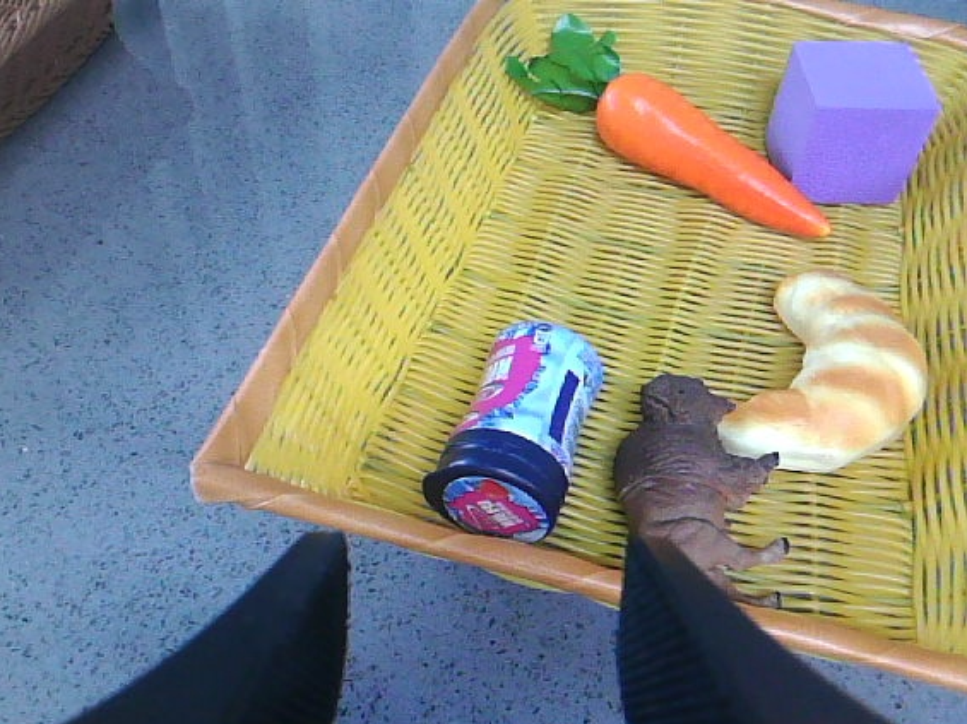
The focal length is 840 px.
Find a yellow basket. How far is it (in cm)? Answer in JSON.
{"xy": [493, 218], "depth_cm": 43.9}
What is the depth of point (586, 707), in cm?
29.3
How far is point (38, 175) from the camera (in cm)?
46.0
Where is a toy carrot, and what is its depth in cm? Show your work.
Position in the image: (649, 124)
Opposite edges: (551, 49), (821, 237)
Size in pixels = sqrt((821 - 551)^2 + (237 - 49)^2) = 329 px
Real size: about 17.7 cm
Distance from the camera = focal length * real size / size in pixels = 840 * 17.7 / 329 = 45.2 cm
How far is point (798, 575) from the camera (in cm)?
31.6
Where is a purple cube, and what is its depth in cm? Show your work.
Position in the image: (854, 106)
Opposite edges: (769, 122), (935, 122)
Size in pixels = 935 - 769 = 166 px
Real size: about 8.3 cm
Distance from the camera = focal length * real size / size in pixels = 840 * 8.3 / 166 = 42.0 cm
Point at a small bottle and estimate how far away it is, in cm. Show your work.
Position in the image: (500, 480)
Opposite edges: (471, 405), (572, 457)
Size in pixels = sqrt((572 - 471)^2 + (457 - 405)^2) = 114 px
Real size: about 4.1 cm
Distance from the camera = focal length * real size / size in pixels = 840 * 4.1 / 114 = 30.2 cm
